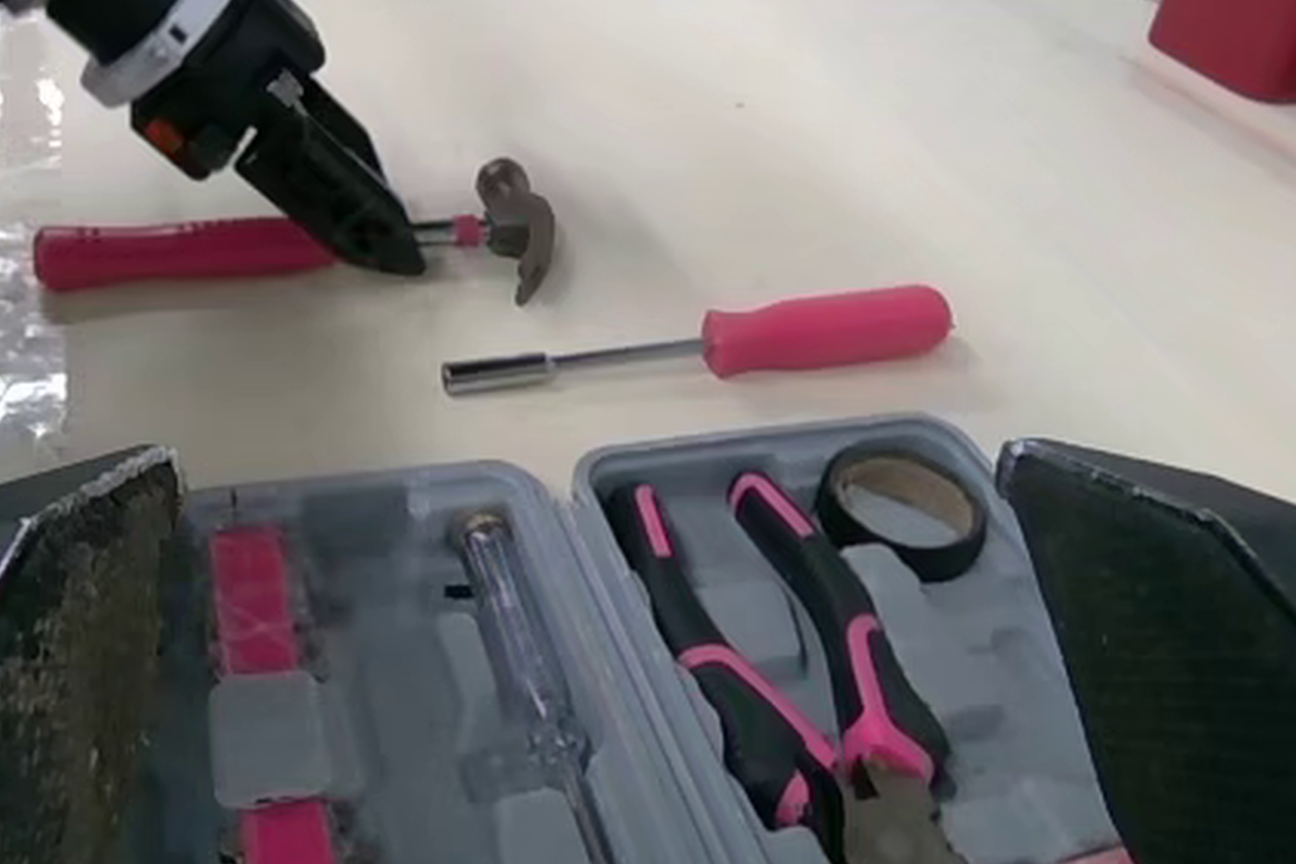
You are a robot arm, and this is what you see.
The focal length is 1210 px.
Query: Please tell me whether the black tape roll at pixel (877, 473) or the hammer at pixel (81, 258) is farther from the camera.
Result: the hammer
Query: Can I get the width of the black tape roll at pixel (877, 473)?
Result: 4.2 cm
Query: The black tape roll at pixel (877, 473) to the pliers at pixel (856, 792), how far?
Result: 10.2 cm
